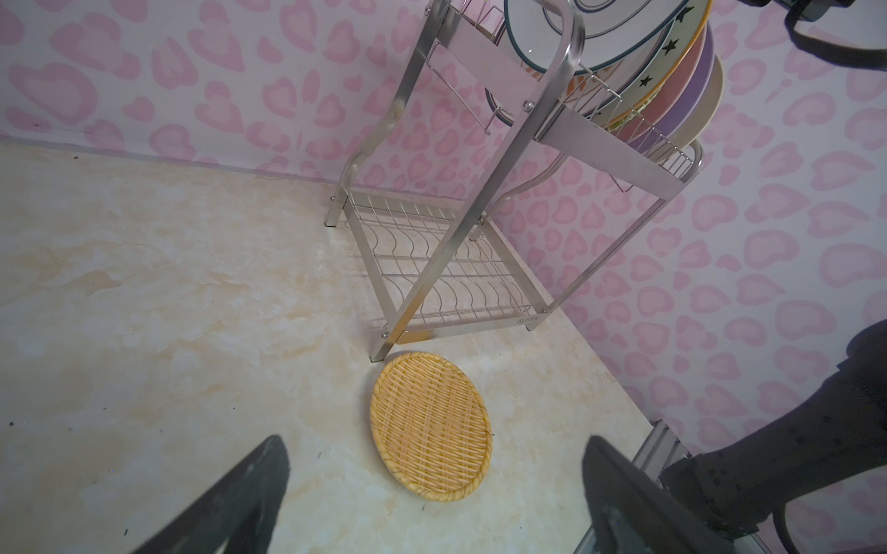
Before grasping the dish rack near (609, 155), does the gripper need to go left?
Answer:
No.
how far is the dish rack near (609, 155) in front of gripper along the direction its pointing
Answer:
27.4 centimetres.
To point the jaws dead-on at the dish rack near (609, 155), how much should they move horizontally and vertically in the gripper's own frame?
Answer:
Right 18.1 centimetres / up 4.8 centimetres.
